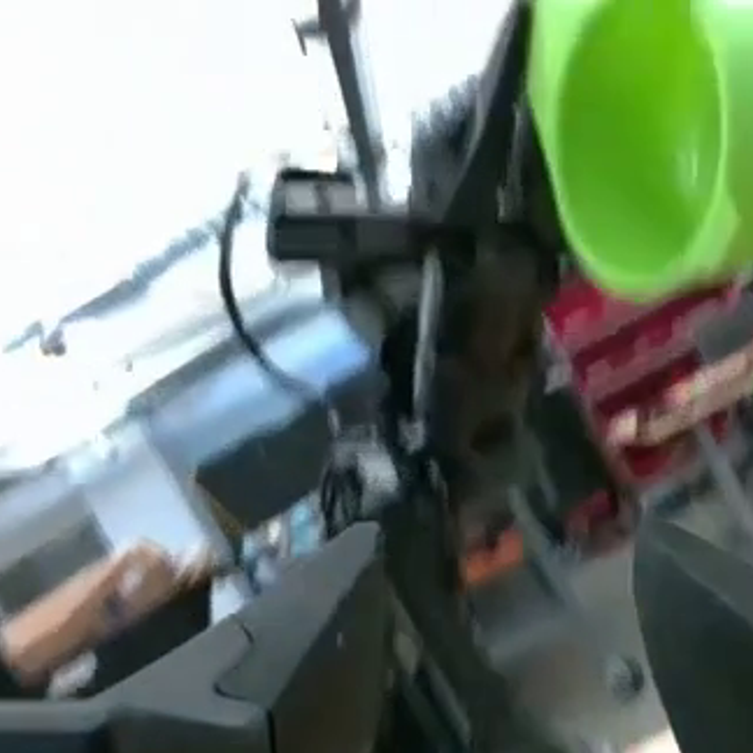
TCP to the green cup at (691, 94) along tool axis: 13.4 centimetres
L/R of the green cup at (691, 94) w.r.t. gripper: Right
